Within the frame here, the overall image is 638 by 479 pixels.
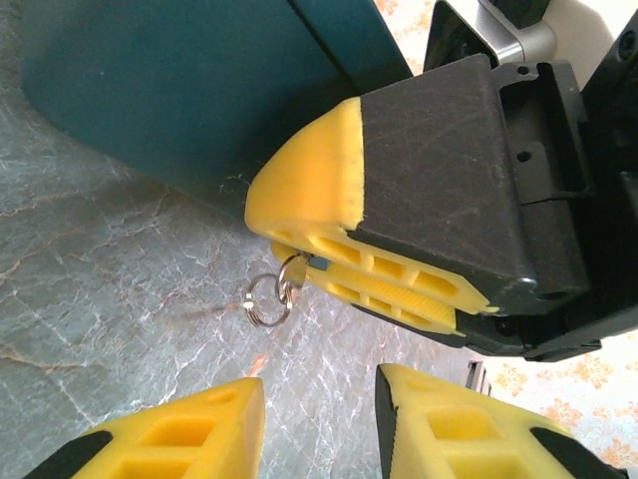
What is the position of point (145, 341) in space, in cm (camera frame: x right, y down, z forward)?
(-6.3, 3.8, 14.5)

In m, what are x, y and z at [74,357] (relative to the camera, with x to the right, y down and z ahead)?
(-0.076, 0.037, 0.122)

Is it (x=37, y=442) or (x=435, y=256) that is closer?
(x=435, y=256)

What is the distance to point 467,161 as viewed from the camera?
0.283 ft

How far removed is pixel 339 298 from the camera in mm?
129

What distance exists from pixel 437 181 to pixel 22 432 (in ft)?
0.416

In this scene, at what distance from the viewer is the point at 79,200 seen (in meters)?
0.138

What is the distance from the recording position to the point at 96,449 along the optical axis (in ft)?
0.200

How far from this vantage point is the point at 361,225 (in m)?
0.087

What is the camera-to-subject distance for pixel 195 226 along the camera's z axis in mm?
184

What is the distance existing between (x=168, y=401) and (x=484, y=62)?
15.2 cm

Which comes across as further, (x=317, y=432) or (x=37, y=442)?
(x=317, y=432)

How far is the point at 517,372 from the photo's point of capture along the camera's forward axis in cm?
67.2

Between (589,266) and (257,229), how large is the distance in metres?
0.081

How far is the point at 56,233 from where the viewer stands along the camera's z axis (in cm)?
12.8

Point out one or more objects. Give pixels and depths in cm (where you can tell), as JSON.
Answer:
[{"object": "grey bench", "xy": [121, 319], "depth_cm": 13.9}, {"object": "small double key ring", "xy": [267, 297]}, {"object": "dark blue painted tin", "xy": [190, 90]}, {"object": "padlock", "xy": [316, 261]}]

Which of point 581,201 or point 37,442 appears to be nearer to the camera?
point 581,201

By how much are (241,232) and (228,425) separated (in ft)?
0.497
